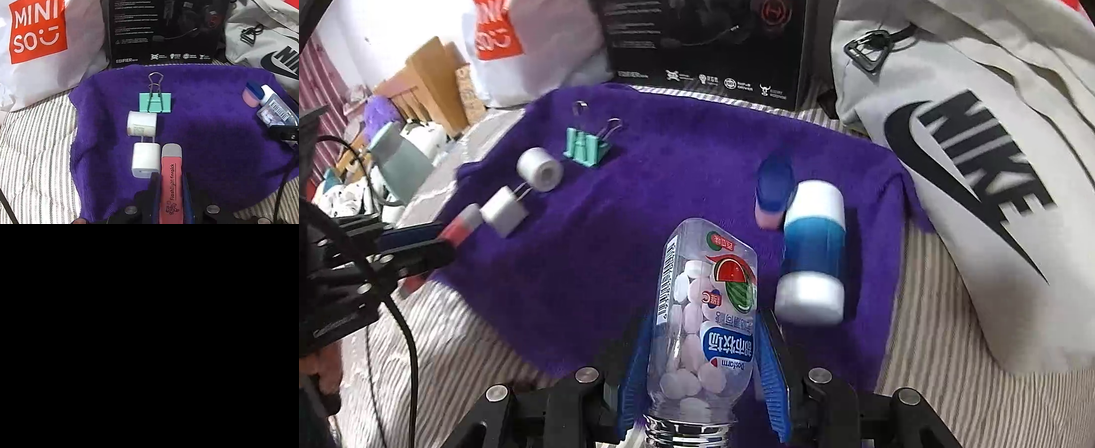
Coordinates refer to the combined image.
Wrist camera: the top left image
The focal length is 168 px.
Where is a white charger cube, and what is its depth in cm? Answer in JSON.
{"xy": [145, 160], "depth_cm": 15.4}
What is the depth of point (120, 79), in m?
0.221
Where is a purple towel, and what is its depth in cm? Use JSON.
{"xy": [214, 136], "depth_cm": 21.1}
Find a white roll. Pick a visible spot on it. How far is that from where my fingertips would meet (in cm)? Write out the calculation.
Where the fingertips would meet: at (170, 177), depth ≈ 13.1 cm
White roll: at (142, 124), depth ≈ 17.9 cm
Forward = object depth - fingertip depth = 17.9 - 13.1 = 4.8 cm
Right of the fingertips ≈ -3.0 cm
Down from the fingertips ≈ -4.6 cm
Straight-line distance = sqrt(forward^2 + right^2 + down^2) = sqrt(4.8^2 + (-3.0)^2 + (-4.6)^2) = 7.3 cm
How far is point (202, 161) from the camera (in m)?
0.188
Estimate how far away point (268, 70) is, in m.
0.280
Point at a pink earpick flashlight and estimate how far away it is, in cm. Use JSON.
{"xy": [172, 191], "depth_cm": 10.8}
